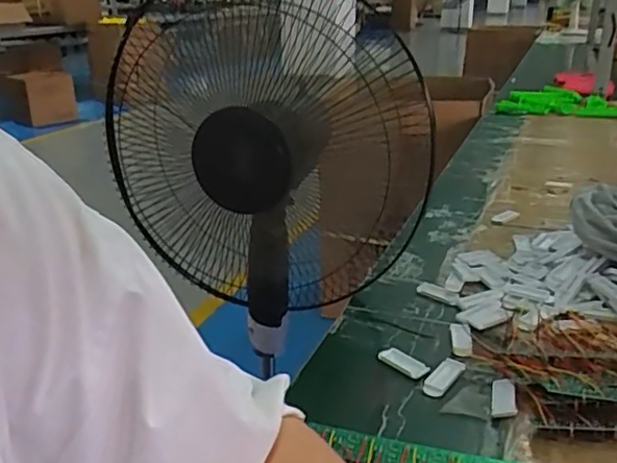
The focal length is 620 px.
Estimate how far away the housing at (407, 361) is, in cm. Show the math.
Endpoints: (382, 350), (425, 375)
Actual size ≈ 5.2 cm
Size in the image = sqrt((425 - 382)^2 + (375 - 350)^2) = 50 px
Distance = focal length * actual size / size in the image = 620 * 5.2 / 50 = 64.5 cm
